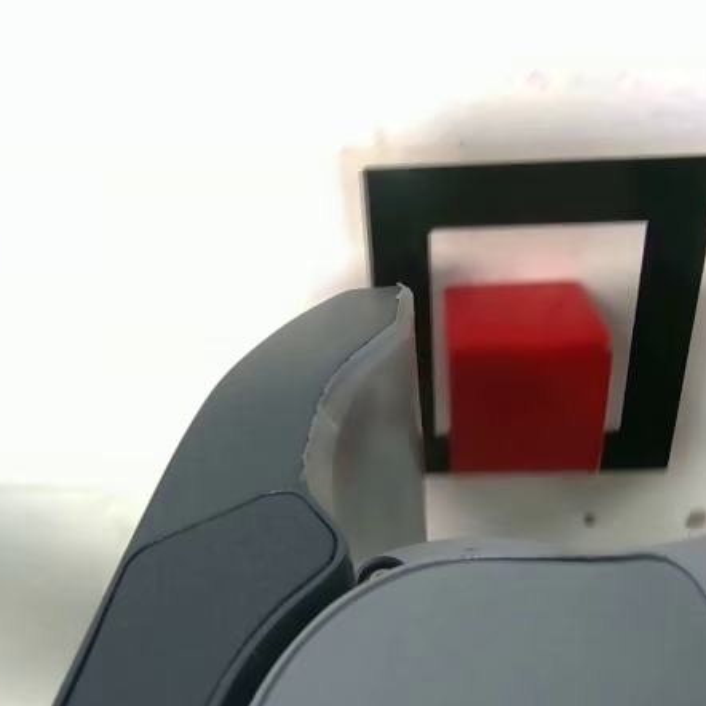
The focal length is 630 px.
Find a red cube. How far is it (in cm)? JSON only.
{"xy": [526, 376], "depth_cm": 15.7}
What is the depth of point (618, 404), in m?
0.203
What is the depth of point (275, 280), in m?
0.187
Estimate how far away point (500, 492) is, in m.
0.221
